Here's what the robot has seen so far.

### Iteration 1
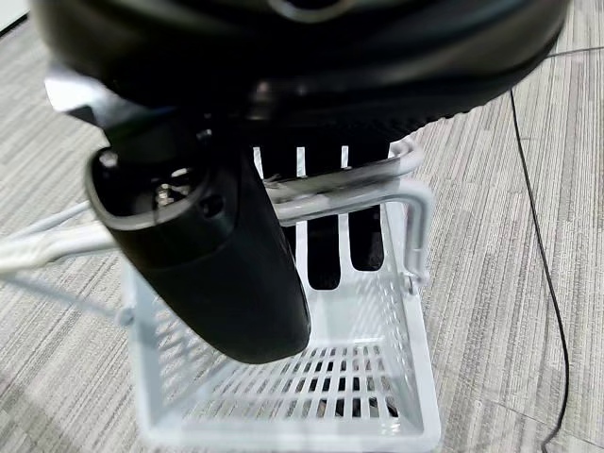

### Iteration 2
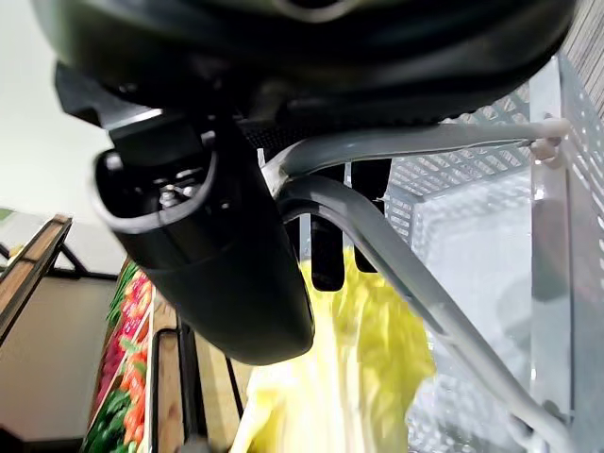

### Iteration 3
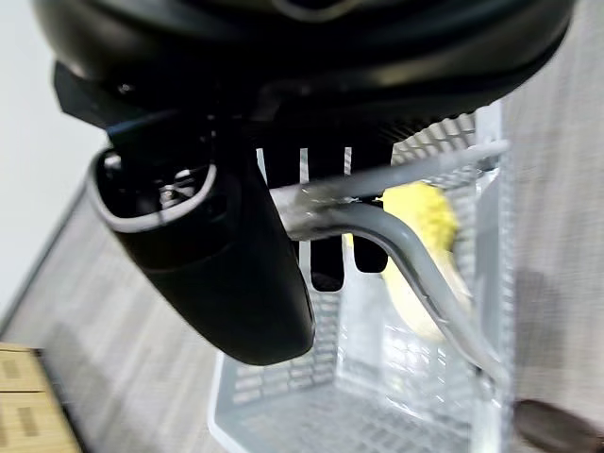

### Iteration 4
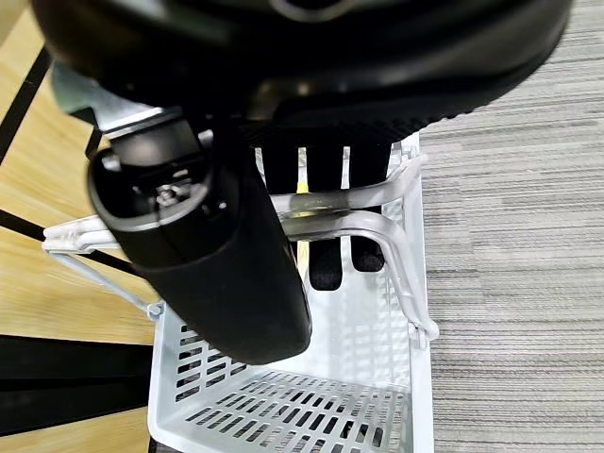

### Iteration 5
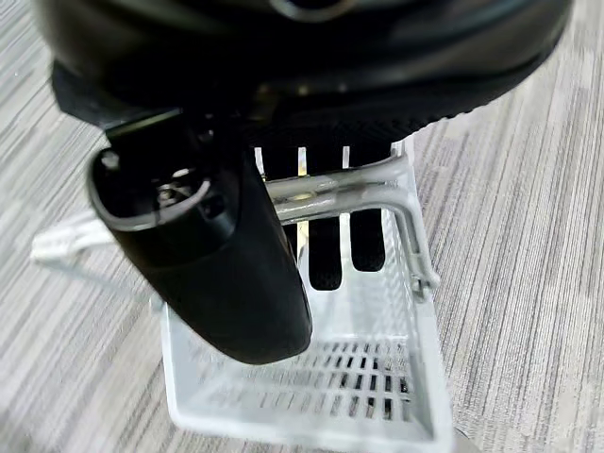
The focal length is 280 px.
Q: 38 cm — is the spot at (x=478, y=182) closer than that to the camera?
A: no
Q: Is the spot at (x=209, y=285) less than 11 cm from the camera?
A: yes
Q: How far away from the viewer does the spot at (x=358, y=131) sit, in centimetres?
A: 6.5
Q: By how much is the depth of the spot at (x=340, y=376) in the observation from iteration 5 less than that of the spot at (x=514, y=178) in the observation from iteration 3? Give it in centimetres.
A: 28.9
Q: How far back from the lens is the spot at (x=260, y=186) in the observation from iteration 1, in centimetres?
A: 6.8
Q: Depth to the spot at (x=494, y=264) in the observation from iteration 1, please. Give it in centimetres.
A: 64.7
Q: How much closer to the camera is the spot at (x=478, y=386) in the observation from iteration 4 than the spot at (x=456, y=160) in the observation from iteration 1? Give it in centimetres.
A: 31.5
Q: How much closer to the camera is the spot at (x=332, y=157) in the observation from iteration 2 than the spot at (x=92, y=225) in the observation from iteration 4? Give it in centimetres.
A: 3.9
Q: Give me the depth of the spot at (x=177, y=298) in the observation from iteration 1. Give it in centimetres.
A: 6.9
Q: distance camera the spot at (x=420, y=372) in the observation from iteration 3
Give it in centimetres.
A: 37.1
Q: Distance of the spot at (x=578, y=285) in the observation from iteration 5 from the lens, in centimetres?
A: 55.3
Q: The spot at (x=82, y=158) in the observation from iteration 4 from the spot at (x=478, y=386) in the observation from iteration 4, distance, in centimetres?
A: 72.0
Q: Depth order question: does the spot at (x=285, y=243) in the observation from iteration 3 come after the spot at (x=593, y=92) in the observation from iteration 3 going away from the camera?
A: no
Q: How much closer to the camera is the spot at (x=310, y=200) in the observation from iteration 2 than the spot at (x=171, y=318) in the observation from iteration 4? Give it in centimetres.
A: 23.1
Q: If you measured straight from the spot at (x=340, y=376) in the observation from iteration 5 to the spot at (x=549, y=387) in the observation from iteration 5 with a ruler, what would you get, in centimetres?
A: 44.5
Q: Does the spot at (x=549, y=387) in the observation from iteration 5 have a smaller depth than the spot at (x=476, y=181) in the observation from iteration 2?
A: no
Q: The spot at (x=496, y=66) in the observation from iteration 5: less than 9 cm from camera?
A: yes
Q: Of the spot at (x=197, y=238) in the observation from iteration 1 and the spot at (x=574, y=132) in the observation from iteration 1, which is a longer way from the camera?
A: spot at (x=574, y=132) in the observation from iteration 1
